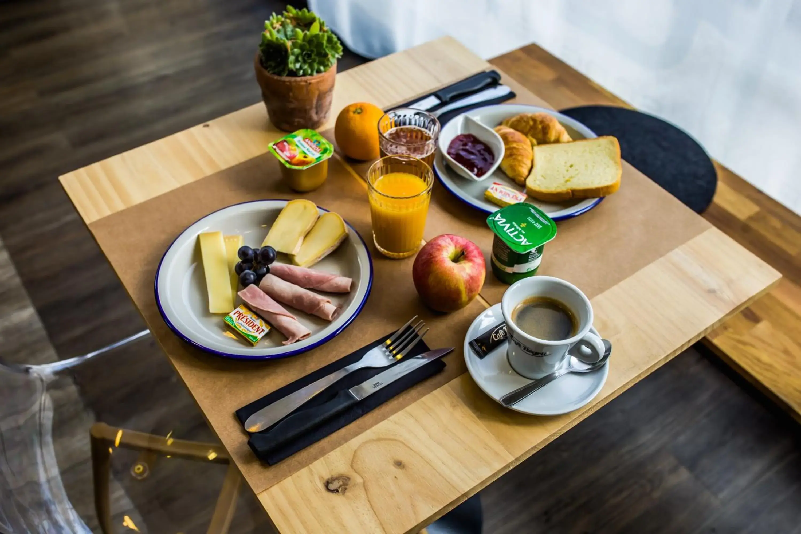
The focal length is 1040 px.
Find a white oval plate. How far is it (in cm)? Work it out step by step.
Location: (253, 229)
Edges: (155, 286), (372, 282)
Apparent size = √((372 - 155)² + (286 - 282)²) = 217 px
Actual size ≈ 22.9 cm
Depth = focal length × actual size / apparent size = 1040 × 22.9 / 217 = 109.8 cm
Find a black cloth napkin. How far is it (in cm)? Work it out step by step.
Location: (332, 393)
Edges: (248, 439), (440, 359)
Apparent size = √((440 - 248)² + (439 - 359)²) = 208 px
Actual size ≈ 20.1 cm
Depth = focal length × actual size / apparent size = 1040 × 20.1 / 208 = 100.5 cm
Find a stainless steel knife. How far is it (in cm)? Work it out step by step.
Location: (343, 400)
Edges: (259, 445), (452, 347)
Apparent size = √((452 - 259)² + (445 - 347)²) = 216 px
Actual size ≈ 20.5 cm
Depth = focal length × actual size / apparent size = 1040 × 20.5 / 216 = 98.7 cm
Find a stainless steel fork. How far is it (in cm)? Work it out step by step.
Location: (315, 387)
Edges: (245, 427), (428, 328)
Apparent size = √((428 - 245)² + (427 - 328)²) = 208 px
Actual size ≈ 20.6 cm
Depth = focal length × actual size / apparent size = 1040 × 20.6 / 208 = 103.0 cm
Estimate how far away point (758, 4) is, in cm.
153.5
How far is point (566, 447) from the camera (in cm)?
153.5
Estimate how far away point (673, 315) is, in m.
1.097
